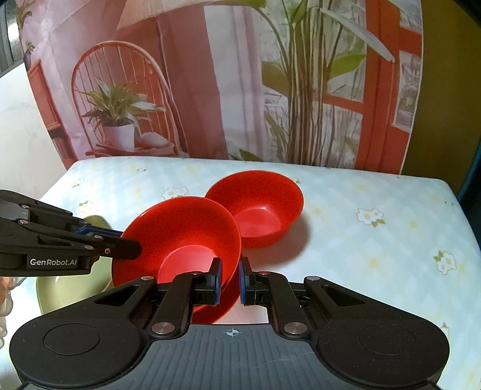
- Could you tell me how far apart the green plate at x=69, y=285 and the red bowl at x=186, y=234 really are?
- 21 cm
- what is distance of the table at x=376, y=240 to the camera
- 25 cm.
- I need the actual distance from the spot at pixel x=346, y=127 to the table at x=376, y=240, not the on-screen one.
- My estimate is 23 cm.
- Give me the depth of the red bowl at x=186, y=234.
- It's roughly 21 cm from the lens.
- How far does the camera sit from the spot at pixel x=316, y=125?
- That's 39 cm.
